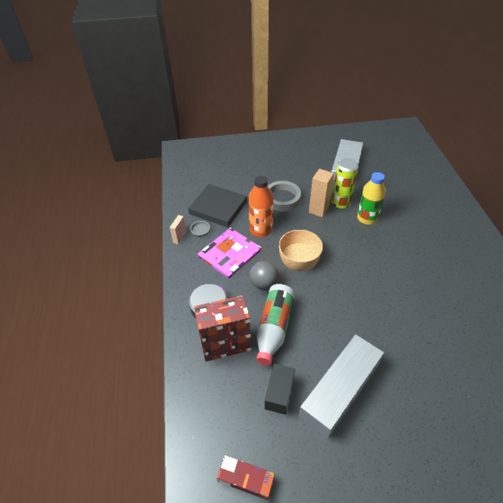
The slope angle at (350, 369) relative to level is 0°.
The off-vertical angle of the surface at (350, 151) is 90°.
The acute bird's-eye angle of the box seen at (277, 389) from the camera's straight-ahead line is 16°.
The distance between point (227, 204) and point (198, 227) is 10.1 cm.
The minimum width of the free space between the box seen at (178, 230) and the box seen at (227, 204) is 6.0 cm.
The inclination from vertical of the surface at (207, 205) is 90°.
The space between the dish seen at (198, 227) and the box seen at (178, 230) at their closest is 1.1 cm.
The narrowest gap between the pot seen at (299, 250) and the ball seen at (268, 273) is 3.5 cm.
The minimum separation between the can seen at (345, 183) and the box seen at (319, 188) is 1.4 cm.
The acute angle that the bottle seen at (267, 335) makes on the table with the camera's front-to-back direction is 16°.
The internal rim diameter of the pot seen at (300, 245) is 10.0 cm.
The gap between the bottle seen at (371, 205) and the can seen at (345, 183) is 3.1 cm.
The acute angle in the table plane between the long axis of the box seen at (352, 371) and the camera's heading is 41°.
